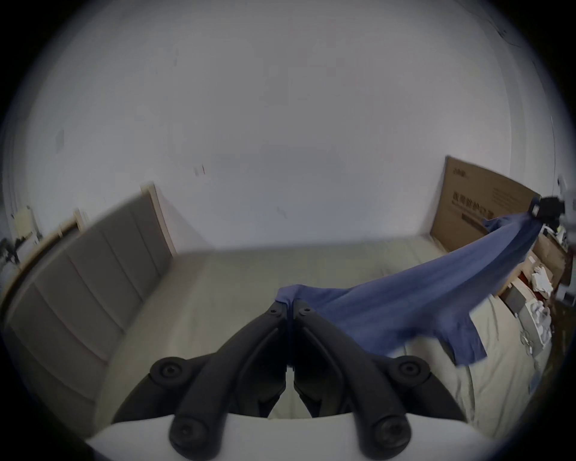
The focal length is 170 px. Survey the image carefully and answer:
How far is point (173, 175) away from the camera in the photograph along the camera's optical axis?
2.038 ft

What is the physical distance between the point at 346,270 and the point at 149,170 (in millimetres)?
975

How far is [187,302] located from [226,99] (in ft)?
2.50

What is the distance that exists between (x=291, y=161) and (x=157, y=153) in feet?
1.98

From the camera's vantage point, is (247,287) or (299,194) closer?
(247,287)

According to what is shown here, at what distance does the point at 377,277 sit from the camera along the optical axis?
22.64 inches

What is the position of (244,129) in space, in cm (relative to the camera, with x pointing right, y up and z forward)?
(-16.9, 39.0, 56.3)

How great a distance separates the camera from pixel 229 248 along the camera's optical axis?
0.80m

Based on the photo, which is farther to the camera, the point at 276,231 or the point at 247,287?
the point at 276,231

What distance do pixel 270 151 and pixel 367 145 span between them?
0.41m

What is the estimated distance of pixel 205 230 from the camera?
756 millimetres

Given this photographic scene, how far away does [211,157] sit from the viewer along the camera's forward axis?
1.983ft

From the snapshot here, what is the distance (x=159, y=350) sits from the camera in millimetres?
318

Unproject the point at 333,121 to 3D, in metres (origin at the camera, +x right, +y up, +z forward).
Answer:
(0.174, 0.427, 0.560)

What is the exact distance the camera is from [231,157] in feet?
2.01

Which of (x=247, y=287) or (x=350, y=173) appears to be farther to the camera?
(x=350, y=173)

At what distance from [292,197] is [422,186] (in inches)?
27.39

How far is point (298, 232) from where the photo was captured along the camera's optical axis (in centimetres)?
78.6

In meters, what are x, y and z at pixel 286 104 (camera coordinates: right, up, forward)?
(-0.005, 0.473, 0.526)

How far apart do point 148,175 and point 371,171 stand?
1032 mm

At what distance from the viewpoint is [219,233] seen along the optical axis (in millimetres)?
769
